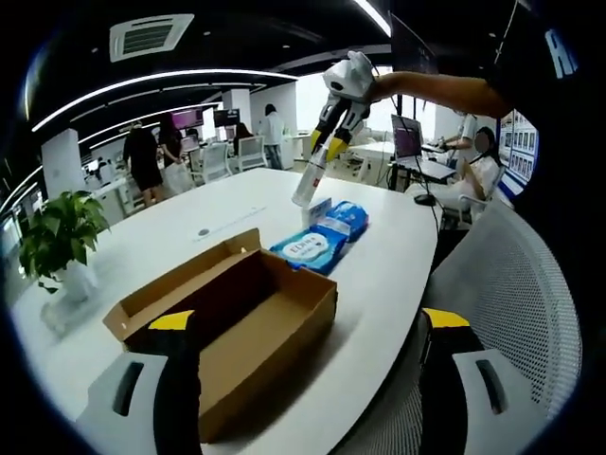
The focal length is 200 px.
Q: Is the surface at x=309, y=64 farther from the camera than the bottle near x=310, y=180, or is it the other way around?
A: The surface at x=309, y=64
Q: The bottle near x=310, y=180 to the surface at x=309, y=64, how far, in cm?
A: 586.7 cm
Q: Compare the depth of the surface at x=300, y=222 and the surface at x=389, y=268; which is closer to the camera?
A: The surface at x=389, y=268
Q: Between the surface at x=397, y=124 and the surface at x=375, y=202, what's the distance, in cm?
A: 45.6 cm
